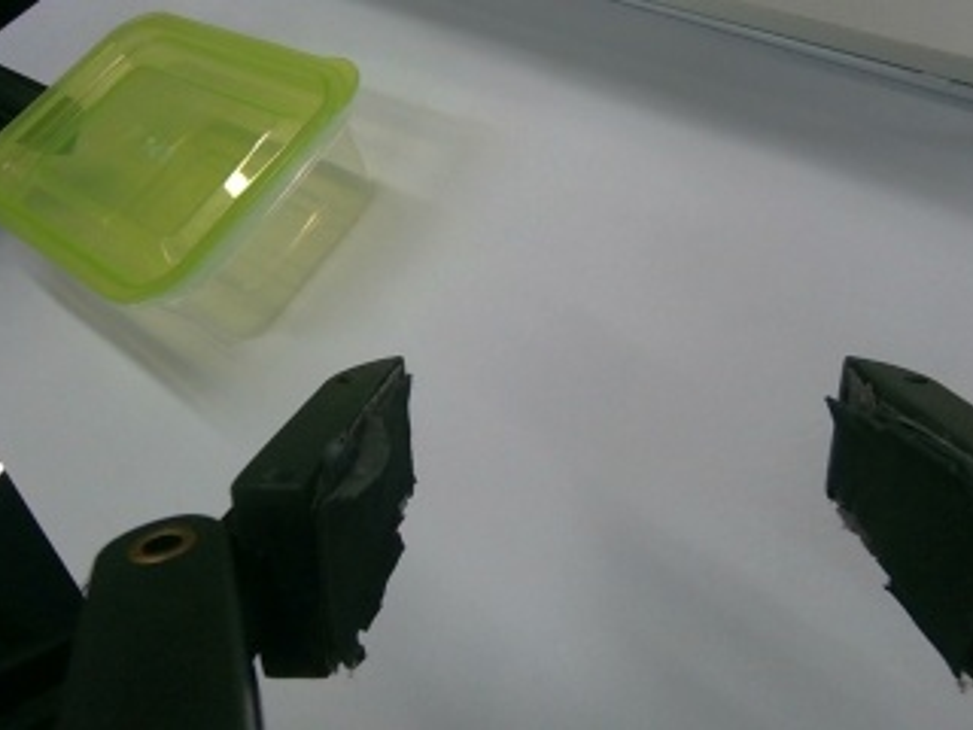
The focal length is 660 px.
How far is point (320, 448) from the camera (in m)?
0.074
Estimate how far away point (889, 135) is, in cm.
22.2
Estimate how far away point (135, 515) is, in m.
0.229
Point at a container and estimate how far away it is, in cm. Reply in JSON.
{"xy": [174, 174], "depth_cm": 23.7}
